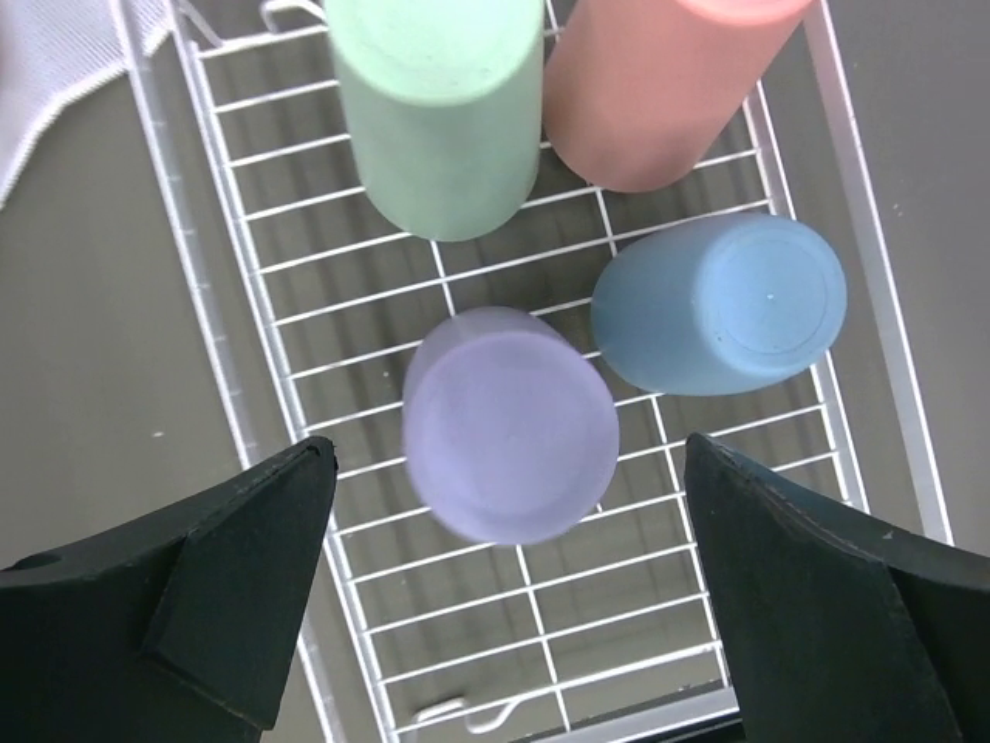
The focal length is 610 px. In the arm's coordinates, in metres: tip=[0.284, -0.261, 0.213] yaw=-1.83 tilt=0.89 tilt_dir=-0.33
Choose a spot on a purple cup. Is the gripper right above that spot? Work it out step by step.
Purple cup: pixel (511, 421)
Where the gripper would land: (498, 436)
Error right in the picture ≈ 0.004 m
Error up in the picture ≈ 0.004 m
Picture right, in the arm's axes = (cos(yaw), sin(yaw)) = (cos(-1.83), sin(-1.83)) = (-0.256, -0.967)
Picture up, in the arm's axes = (-sin(yaw), cos(yaw)) = (0.967, -0.256)
Move = error right × picture right + error up × picture up = 0.004 × (-0.256, -0.967) + 0.004 × (0.967, -0.256) = (0.003, -0.005) m
New position = tip + move = (0.284, -0.261) + (0.003, -0.005) = (0.287, -0.266) m
Length of the move = √(0.003² + (-0.005)²) = 0.006 m
Lined up (within 0.02 m)? 0.006 < 0.02, so yes
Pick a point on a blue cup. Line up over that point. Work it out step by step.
Blue cup: pixel (720, 305)
Where the gripper would land: (498, 436)
Error right in the picture ≈ 0.070 m
Error up in the picture ≈ 0.040 m
Picture right, in the arm's axes = (cos(yaw), sin(yaw)) = (cos(-1.83), sin(-1.83)) = (-0.256, -0.967)
Picture up, in the arm's axes = (-sin(yaw), cos(yaw)) = (0.967, -0.256)
Move = error right × picture right + error up × picture up = 0.070 × (-0.256, -0.967) + 0.040 × (0.967, -0.256) = (0.021, -0.078) m
New position = tip + move = (0.284, -0.261) + (0.021, -0.078) = (0.305, -0.339) m
Length of the move = √(0.021² + (-0.078)²) = 0.081 m
Already lined up (within 0.02 m)? 0.081 ≥ 0.02, so no
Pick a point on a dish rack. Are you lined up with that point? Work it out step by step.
Dish rack: pixel (582, 635)
Where the gripper would land: (498, 436)
Error right in the picture ≈ 0.056 m
Error up in the picture ≈ -0.130 m
Picture right, in the arm's axes = (cos(yaw), sin(yaw)) = (cos(-1.83), sin(-1.83)) = (-0.256, -0.967)
Picture up, in the arm's axes = (-sin(yaw), cos(yaw)) = (0.967, -0.256)
Move = error right × picture right + error up × picture up = 0.056 × (-0.256, -0.967) + (-0.130) × (0.967, -0.256) = (-0.140, -0.021) m
New position = tip + move = (0.284, -0.261) + (-0.140, -0.021) = (0.144, -0.282) m
Length of the move = √((-0.140)² + (-0.021)²) = 0.142 m
Lined up (within 0.02 m)? 0.142 ≥ 0.02, so no
